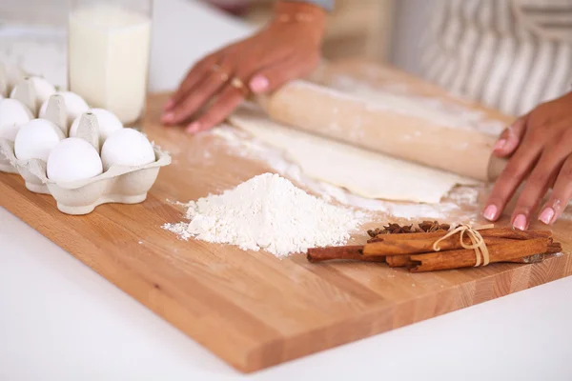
Quick one: depth of the pile of white flour located at (x=268, y=217)? 92 cm
Which is farther out, the cinnamon stick located at (x=443, y=245) or the rolling pin located at (x=382, y=130)? The rolling pin
How much does the cinnamon stick located at (x=443, y=245) measure along its longest side? 15 cm
I need the width of the rolling pin located at (x=382, y=130). 4 cm
Tell me the width of the white egg located at (x=73, y=161) in the real world. 4 cm
How far from the camera would you say the star anise located at (x=434, y=227) is? 95 cm
Looking at this picture, how long is the pile of white flour located at (x=268, y=217)? 16 cm
